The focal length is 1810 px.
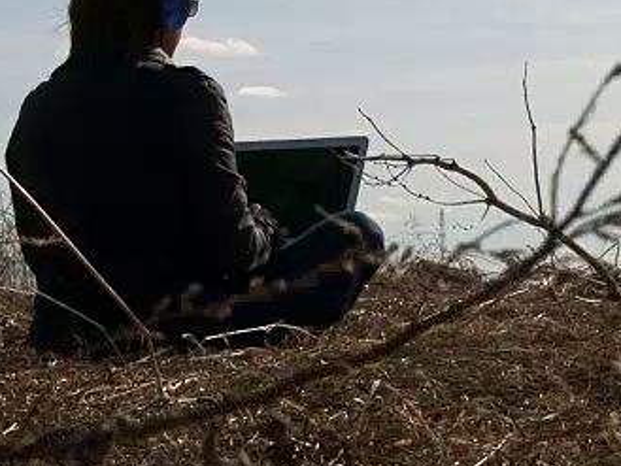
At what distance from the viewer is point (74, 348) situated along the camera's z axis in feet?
13.2

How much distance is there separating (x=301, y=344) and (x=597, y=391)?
1.18 m

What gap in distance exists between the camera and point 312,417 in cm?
274

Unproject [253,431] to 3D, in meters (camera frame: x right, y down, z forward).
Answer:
(-0.08, 0.30, 2.71)

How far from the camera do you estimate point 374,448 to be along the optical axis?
2663 millimetres

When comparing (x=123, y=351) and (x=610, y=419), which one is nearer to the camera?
(x=610, y=419)

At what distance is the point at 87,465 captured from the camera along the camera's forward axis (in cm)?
238

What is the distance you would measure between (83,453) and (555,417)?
72 centimetres

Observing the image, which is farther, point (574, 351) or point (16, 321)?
point (16, 321)

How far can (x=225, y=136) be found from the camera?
399 centimetres

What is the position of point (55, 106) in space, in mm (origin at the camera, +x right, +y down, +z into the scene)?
(-559, -278, 3988)

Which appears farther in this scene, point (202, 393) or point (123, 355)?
point (123, 355)

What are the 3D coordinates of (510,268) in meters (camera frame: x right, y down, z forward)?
(0.23, 0.04, 2.07)

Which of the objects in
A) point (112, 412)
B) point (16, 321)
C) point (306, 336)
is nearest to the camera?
point (112, 412)

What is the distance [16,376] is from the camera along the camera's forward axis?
3503 millimetres

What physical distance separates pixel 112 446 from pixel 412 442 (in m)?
0.51

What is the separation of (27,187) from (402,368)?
132 cm

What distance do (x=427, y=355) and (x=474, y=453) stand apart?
707mm

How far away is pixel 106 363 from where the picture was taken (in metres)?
3.56

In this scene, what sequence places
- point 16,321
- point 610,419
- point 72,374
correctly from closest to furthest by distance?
point 610,419 < point 72,374 < point 16,321

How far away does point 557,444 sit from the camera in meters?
2.49

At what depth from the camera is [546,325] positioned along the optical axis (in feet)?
12.6

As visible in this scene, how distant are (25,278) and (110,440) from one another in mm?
4436
